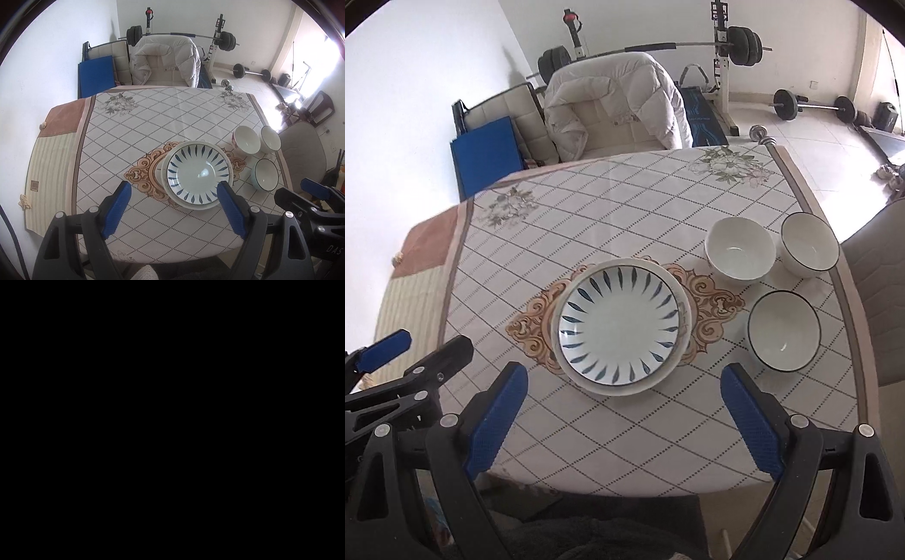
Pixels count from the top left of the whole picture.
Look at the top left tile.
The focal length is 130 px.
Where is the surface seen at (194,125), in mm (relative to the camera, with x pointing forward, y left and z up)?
(479, -80, 77)

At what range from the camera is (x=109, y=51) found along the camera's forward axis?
78.2 centimetres

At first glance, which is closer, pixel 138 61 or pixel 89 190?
pixel 89 190

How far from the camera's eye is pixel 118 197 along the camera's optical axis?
0.092 meters

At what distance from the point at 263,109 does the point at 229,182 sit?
1884 mm

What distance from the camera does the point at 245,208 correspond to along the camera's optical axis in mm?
75

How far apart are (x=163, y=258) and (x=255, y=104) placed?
77.5 cm

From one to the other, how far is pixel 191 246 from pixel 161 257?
91 mm

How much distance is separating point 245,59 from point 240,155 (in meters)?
2.521

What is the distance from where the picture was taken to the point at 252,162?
16.48 inches

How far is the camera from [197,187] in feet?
1.149

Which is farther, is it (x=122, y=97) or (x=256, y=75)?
(x=256, y=75)

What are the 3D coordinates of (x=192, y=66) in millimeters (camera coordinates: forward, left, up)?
(902, -148, 632)

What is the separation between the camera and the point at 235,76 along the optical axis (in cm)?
196.0

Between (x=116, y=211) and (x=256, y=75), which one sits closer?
(x=116, y=211)

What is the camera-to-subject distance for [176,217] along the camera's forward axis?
1.080 ft

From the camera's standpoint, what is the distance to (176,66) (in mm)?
931
